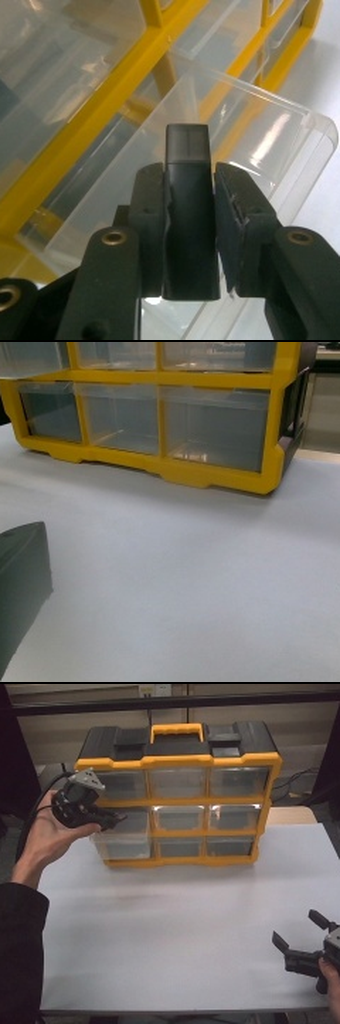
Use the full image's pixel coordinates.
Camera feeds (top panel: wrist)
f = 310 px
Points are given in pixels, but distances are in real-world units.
A straight line from the point at (x=332, y=24) to the point at (x=337, y=28) would be 1.0 centimetres long.
Along the camera's viewing axis, the point at (x=337, y=28) is 40.3 centimetres out.
The point at (x=201, y=38) and the point at (x=20, y=264) sit about 14.9 centimetres from each other.
The camera's distance to the point at (x=332, y=24) is greater than its distance to the point at (x=184, y=38) by 24.2 centimetres.
The z-distance from the camera to the point at (x=201, y=38) is 17.6 centimetres.
The point at (x=23, y=55) sits 10.2 centimetres from the camera.
The point at (x=128, y=37) lies at roughly 14.0 centimetres from the camera.
Along the camera's viewing axis, the point at (x=20, y=264) is 13.1 centimetres out.
